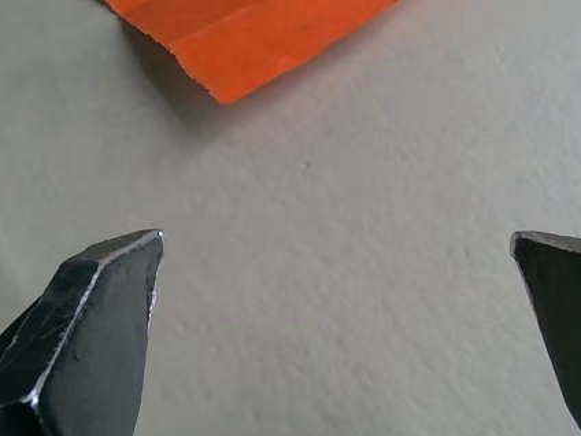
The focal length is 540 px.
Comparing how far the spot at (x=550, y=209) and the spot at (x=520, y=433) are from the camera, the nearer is the spot at (x=520, y=433).
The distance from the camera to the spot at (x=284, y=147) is seventeen centimetres.
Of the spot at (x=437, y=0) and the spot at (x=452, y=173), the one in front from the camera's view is the spot at (x=452, y=173).
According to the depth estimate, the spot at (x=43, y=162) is seventeen centimetres from the camera.
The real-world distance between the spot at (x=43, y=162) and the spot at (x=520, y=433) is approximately fifteen centimetres.
